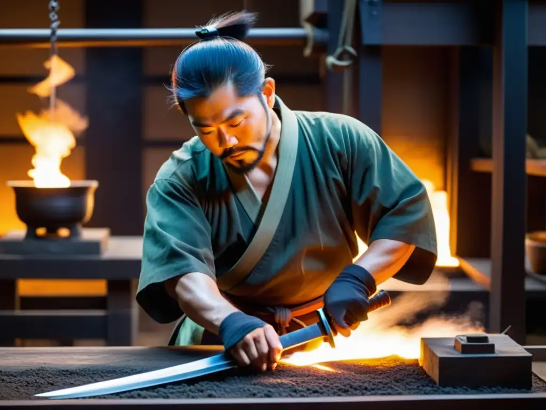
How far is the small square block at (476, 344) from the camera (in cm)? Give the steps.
Edge pixels: (453, 345), (494, 344)
True size ≈ 11.4 cm
Apparent size = √((494 - 453)² + (345 - 344)²) = 41 px
Focal length ≈ 720 px
Depth = focal length × true size / apparent size = 720 × 11.4 / 41 = 200.2 cm
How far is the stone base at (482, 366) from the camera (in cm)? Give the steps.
Edge pixels: (419, 358), (531, 361)
True size ≈ 30.8 cm
Apparent size = √((531 - 419)² + (361 - 358)²) = 112 px
Depth = focal length × true size / apparent size = 720 × 30.8 / 112 = 198.0 cm
